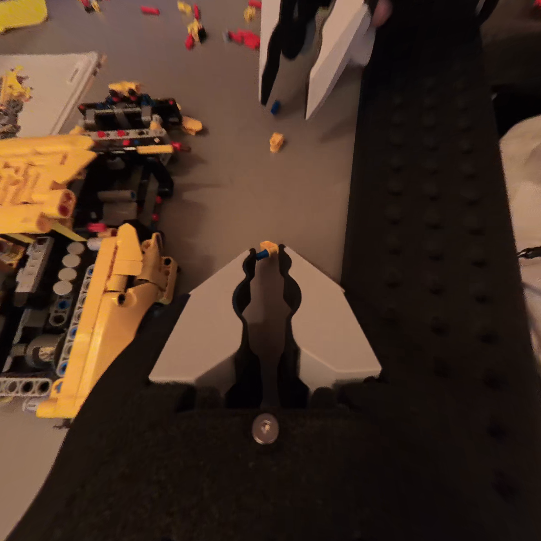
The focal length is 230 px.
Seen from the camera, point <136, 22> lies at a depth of 283 mm.
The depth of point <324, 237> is 168 mm.
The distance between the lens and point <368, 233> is 147 mm.
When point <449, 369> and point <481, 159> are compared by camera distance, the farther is point <481, 159>.
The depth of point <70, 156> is 121 mm.
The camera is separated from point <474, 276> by 131 mm.
